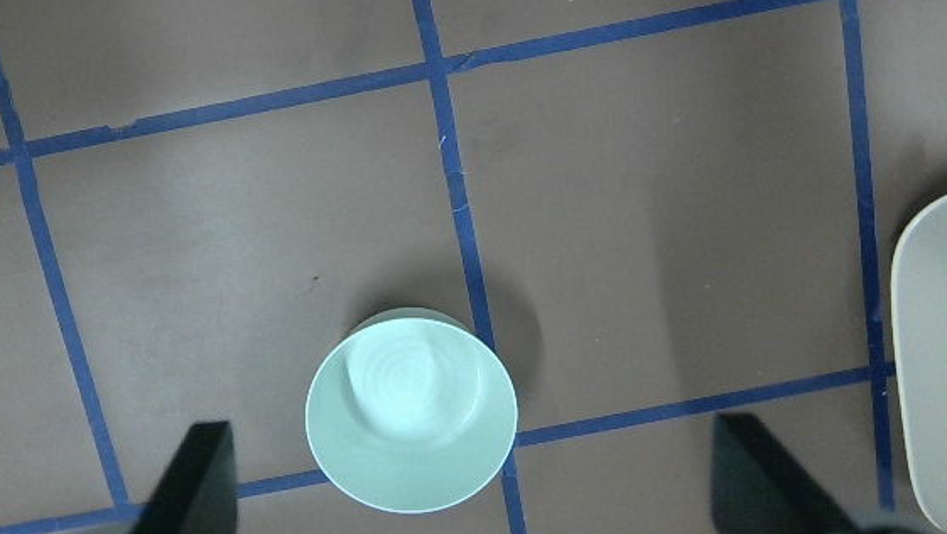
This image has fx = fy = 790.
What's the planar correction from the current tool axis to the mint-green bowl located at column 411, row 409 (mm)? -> Move 12 millimeters left and 135 millimeters down.
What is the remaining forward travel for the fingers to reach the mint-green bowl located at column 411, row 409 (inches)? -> Still 12.1 inches.
